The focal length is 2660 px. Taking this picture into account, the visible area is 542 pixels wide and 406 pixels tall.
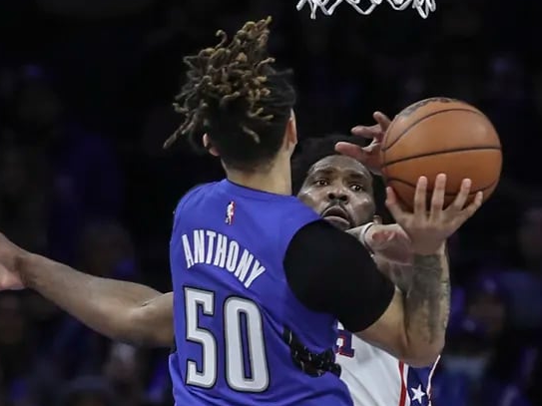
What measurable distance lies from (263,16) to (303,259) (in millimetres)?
11112

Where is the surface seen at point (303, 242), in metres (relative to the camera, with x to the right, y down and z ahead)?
(0.09, 0.11, 7.60)

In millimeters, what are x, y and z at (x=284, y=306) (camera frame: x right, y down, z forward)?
(40, 299, 7664)

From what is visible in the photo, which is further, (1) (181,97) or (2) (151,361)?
(2) (151,361)

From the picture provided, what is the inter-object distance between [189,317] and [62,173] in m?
10.2

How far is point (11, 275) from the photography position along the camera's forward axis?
8937mm

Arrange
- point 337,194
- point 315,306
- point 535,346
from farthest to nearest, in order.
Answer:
point 535,346
point 337,194
point 315,306

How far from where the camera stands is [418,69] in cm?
1868

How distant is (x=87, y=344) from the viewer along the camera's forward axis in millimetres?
15922

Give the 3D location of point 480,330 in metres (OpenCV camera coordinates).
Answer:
(1.20, 0.73, 15.28)

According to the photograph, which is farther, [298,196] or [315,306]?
[298,196]

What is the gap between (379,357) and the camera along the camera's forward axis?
9.52 m

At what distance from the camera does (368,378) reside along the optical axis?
372 inches

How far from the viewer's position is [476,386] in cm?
1502

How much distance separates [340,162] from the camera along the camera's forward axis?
9.87 meters

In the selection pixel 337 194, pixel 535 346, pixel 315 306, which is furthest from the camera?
pixel 535 346

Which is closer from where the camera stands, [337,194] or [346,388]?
[346,388]

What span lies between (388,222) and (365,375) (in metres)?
1.55

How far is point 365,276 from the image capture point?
7519 millimetres

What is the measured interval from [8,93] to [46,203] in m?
1.80

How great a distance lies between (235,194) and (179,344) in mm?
494

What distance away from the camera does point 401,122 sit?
825cm

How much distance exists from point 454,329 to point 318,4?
5979mm
